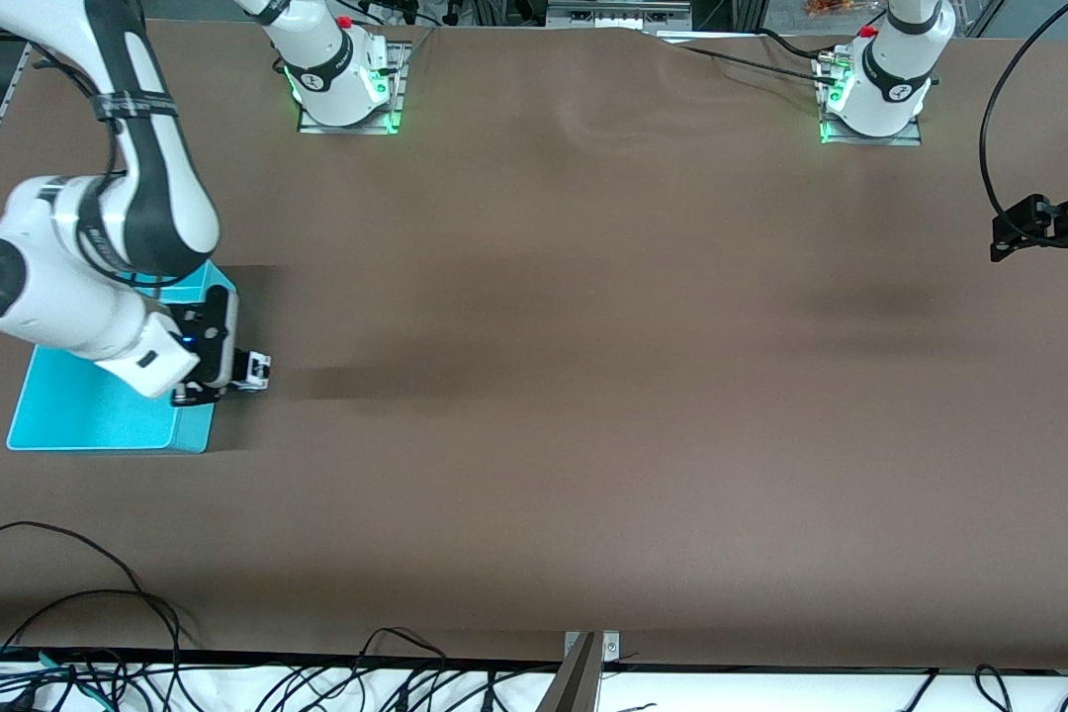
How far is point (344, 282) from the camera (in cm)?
115.1
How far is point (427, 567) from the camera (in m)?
0.995
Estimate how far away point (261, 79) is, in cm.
128.4
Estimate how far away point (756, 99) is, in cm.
126.0
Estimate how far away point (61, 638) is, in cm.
96.9
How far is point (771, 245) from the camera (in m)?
1.172
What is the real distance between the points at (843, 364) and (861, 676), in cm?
48.3
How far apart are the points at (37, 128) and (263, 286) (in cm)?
60.4
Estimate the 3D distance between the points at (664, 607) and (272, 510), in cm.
63.2
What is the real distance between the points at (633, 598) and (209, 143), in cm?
115.2
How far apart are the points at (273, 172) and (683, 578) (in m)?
1.045
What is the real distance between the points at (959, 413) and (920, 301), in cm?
20.6
